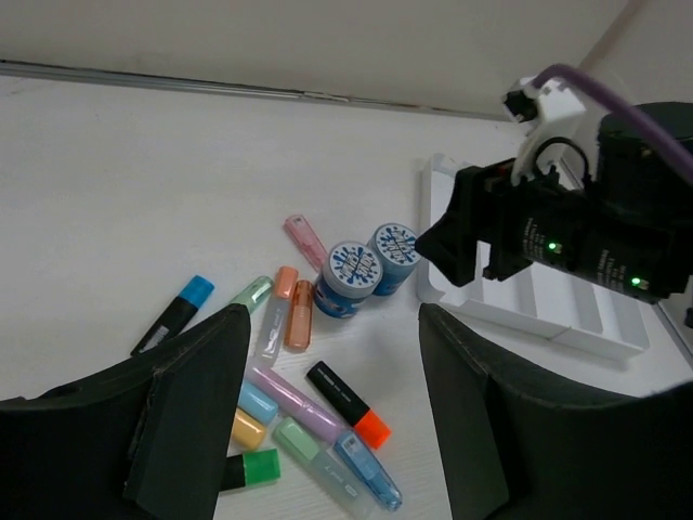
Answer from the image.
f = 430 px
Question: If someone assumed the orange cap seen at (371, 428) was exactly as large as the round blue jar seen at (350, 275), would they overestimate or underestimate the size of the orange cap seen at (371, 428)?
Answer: Overestimate.

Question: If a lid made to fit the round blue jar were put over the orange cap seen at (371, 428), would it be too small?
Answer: No.

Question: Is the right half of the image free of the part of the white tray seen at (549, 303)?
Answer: No.

